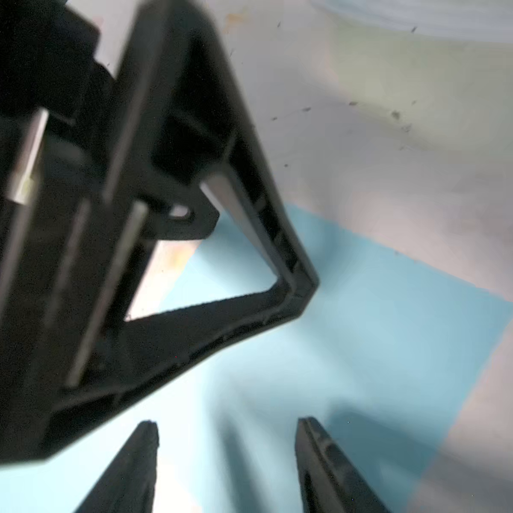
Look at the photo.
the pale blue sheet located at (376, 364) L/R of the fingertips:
Right
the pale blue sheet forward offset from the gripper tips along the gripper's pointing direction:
14 mm
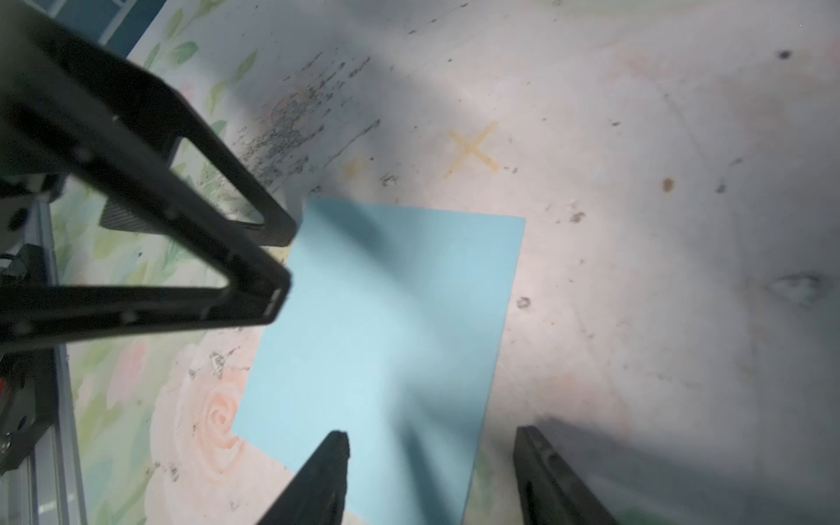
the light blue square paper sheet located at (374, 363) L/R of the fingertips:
Left
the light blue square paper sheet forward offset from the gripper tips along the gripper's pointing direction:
34 mm
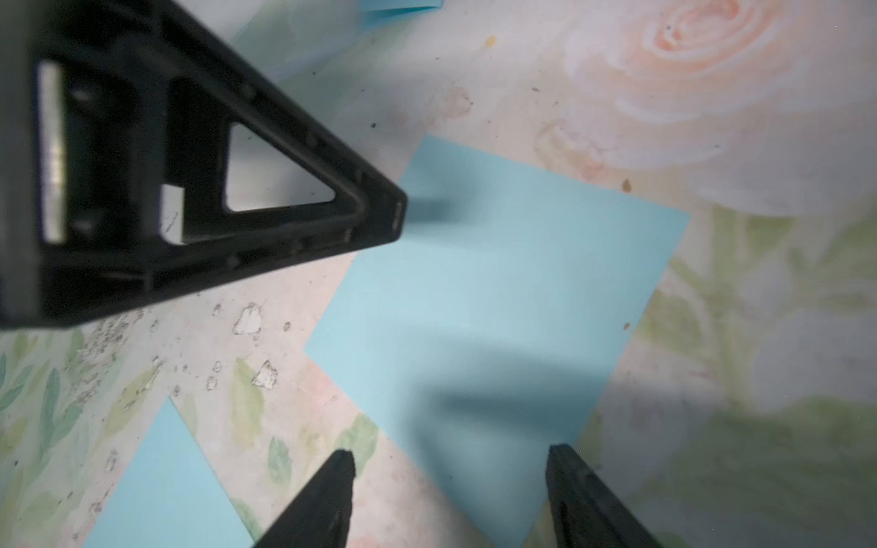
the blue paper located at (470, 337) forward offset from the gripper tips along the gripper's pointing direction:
36 mm
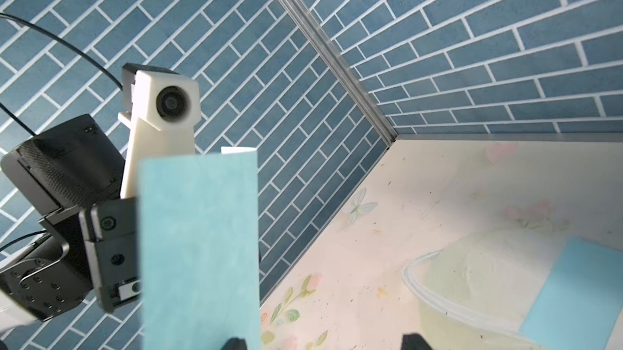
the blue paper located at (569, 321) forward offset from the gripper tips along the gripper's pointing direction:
138 mm
